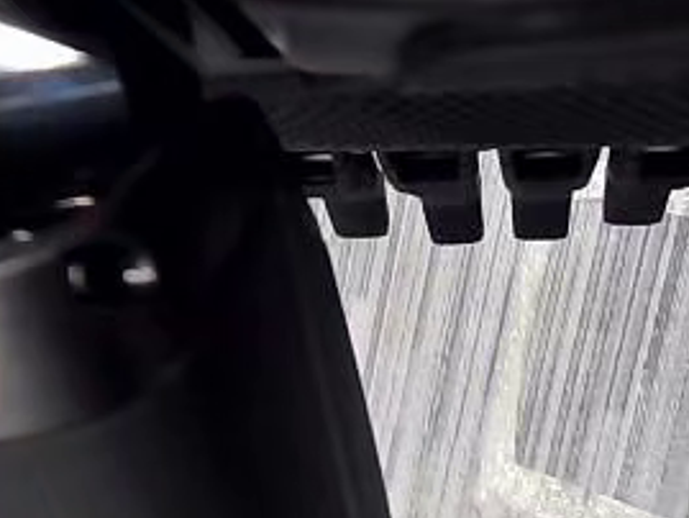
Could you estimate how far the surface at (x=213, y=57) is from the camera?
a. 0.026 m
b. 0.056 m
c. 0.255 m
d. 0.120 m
b. 0.056 m
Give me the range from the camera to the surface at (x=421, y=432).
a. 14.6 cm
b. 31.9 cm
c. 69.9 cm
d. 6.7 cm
c. 69.9 cm
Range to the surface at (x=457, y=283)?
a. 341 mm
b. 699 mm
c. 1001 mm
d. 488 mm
b. 699 mm
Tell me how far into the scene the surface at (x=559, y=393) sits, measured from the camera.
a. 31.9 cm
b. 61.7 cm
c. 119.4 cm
b. 61.7 cm
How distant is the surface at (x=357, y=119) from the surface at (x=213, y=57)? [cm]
1.5 cm
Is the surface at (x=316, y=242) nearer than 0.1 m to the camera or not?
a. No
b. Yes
b. Yes
